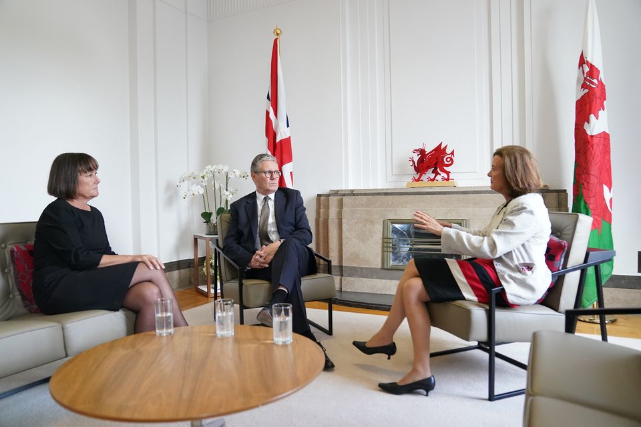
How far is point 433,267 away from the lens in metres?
2.22

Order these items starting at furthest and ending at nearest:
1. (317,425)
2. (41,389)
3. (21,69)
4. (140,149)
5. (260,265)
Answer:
(140,149), (21,69), (260,265), (41,389), (317,425)

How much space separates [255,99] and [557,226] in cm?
371

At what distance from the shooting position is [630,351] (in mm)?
1246

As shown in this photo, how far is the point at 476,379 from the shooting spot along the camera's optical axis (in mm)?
2242

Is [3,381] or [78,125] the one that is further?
[78,125]

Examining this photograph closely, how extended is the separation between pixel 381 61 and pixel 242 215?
92.7 inches

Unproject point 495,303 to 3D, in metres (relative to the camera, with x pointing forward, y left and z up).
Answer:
(2.02, -0.81, -0.42)

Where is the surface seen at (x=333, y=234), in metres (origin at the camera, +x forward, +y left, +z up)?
(4.40, -0.13, -0.21)

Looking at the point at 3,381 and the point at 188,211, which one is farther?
the point at 188,211

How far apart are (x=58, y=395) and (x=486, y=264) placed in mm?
1829

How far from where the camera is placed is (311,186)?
4.71 metres

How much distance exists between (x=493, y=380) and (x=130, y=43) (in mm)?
4387

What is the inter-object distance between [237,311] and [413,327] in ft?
6.21

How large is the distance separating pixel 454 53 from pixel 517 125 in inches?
35.6

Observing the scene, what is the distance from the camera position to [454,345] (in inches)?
109

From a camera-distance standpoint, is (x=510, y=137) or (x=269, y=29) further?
(x=269, y=29)

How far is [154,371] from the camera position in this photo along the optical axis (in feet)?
4.52

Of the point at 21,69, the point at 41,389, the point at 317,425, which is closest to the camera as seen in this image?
the point at 317,425

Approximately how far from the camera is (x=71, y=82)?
383cm

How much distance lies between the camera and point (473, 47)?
4.02 m

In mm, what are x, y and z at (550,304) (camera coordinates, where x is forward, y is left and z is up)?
(2178, -1154, -457)

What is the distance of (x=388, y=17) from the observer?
4.36 m
